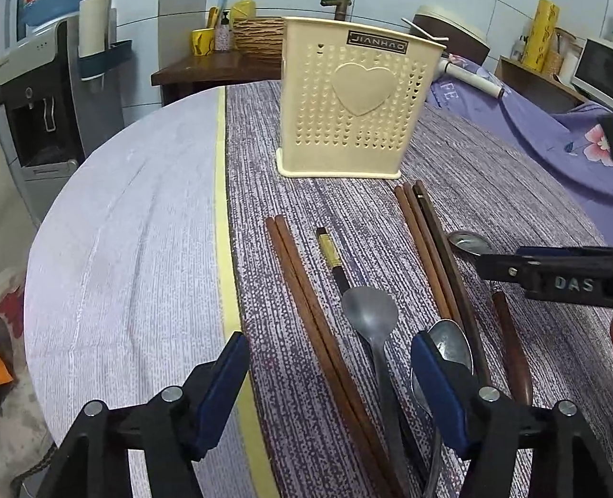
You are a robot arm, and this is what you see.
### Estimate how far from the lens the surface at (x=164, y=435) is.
Maybe 5.7 cm.

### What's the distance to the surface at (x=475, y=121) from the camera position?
I'd estimate 67.0 cm.

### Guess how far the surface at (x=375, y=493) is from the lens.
It's 10.5 cm away.

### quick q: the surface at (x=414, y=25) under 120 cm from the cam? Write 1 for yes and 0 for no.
1

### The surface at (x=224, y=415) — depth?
Approximately 8.1 cm.

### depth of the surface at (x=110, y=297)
The camera is 17.2 cm from the surface at (x=110, y=297).

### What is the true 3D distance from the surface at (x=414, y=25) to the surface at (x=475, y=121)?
Around 35.5 cm, point to point.

